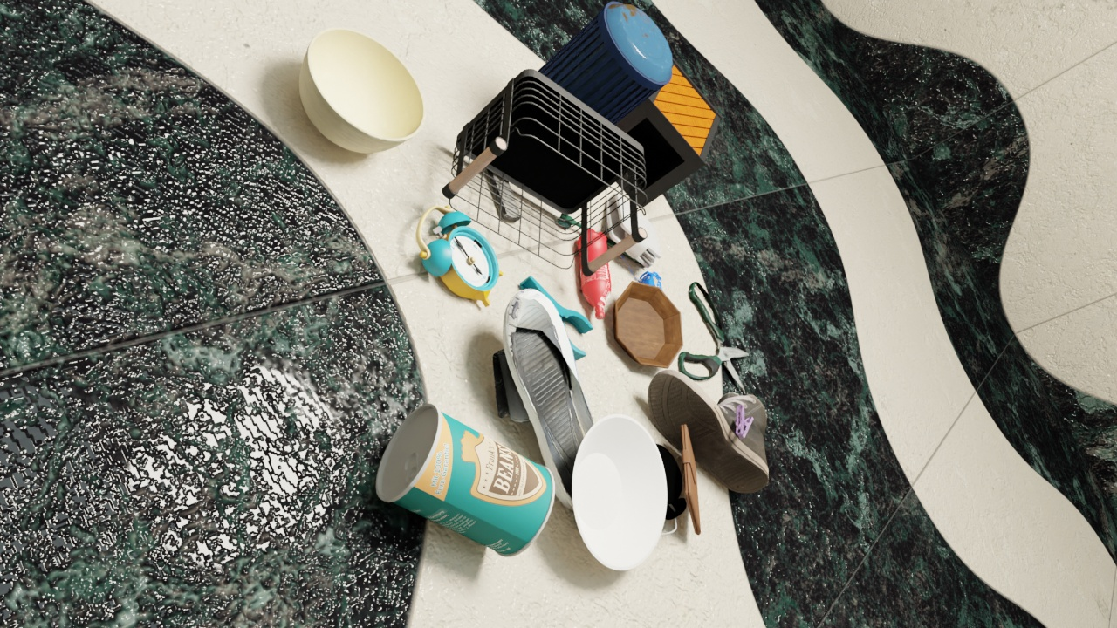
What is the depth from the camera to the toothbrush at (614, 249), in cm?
120.8
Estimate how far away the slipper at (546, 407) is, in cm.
94.0
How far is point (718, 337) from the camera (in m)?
1.286
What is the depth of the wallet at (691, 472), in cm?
105.9
